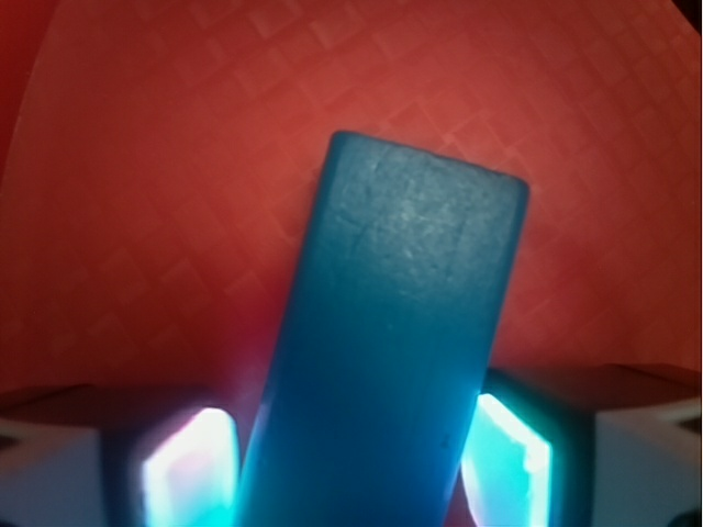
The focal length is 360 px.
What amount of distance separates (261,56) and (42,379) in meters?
0.104

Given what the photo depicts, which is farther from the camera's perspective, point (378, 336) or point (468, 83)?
point (468, 83)

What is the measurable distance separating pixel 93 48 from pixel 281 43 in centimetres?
5.2

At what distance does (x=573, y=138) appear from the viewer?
9.4 cm

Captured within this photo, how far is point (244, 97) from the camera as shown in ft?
0.306

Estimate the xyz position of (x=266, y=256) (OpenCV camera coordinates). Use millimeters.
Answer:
(-17, -3, 93)

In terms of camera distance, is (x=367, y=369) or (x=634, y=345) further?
(x=634, y=345)

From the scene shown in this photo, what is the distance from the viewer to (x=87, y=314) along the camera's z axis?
9.1cm

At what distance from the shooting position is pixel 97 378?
0.091 m

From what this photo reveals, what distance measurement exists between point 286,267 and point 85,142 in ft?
0.209

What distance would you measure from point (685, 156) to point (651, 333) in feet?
0.173

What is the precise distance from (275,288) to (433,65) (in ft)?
0.237

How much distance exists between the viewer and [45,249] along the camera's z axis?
0.091 meters

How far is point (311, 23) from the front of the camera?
0.307 ft

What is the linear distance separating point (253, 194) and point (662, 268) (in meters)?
0.114

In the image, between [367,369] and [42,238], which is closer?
[367,369]

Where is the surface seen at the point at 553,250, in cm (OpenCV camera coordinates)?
(5.8, -0.5, 9.3)

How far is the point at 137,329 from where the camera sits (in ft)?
0.301

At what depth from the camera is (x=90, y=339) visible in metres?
0.091

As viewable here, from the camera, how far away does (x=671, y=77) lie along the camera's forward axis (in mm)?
94

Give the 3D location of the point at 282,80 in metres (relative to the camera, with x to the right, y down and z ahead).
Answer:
(-0.013, -0.049, 0.093)
